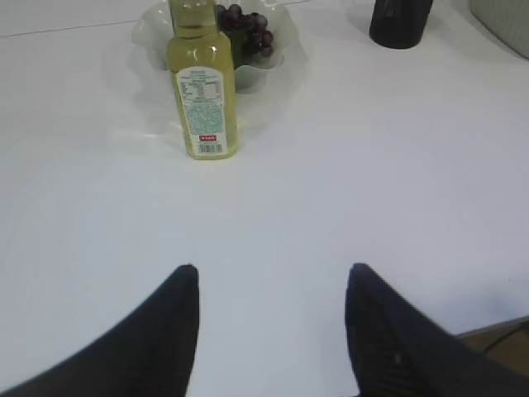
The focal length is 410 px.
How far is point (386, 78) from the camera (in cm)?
56.7
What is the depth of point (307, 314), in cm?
35.6
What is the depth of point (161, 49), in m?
0.567
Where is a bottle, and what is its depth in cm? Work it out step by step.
Position in the image: (202, 91)
Opposite edges: (172, 83), (234, 73)
Size in pixels = sqrt((234 - 172)**2 + (83 - 73)**2) = 63 px
True size ~ 6.0 cm
Distance = focal length * true size / size in pixels = 410 * 6.0 / 63 = 39.0 cm
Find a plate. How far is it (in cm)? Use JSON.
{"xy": [279, 59], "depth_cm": 53.6}
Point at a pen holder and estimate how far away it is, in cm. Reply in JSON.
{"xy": [401, 21], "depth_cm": 58.0}
